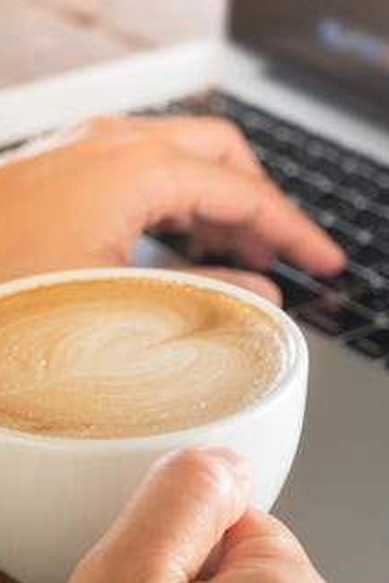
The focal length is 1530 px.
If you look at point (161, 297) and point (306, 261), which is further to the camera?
point (306, 261)

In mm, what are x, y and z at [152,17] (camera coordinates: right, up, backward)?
(-33, 219, -1226)

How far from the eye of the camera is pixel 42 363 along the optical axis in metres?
0.49

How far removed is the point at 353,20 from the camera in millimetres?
1011

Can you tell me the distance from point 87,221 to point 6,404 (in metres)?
0.26

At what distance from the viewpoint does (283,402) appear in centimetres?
46

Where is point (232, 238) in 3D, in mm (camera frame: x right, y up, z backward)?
(20, 27, -789)

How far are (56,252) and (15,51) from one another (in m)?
0.47

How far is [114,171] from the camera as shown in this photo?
2.42 feet

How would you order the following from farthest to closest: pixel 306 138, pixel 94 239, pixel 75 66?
pixel 75 66 > pixel 306 138 > pixel 94 239

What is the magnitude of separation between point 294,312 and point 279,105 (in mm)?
303

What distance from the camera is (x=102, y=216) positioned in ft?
2.37

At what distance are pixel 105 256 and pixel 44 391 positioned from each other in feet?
0.82

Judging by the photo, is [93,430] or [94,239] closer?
[93,430]

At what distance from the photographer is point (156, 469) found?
1.41 ft

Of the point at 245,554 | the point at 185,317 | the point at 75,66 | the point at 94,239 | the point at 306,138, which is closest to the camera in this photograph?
the point at 245,554

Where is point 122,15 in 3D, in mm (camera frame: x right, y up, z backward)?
(-58, 220, -1225)

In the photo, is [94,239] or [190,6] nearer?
[94,239]

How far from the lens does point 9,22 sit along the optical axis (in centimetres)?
120

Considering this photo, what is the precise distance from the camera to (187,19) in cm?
122

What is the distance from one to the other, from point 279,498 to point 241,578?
118 mm

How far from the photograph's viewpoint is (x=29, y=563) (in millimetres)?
472
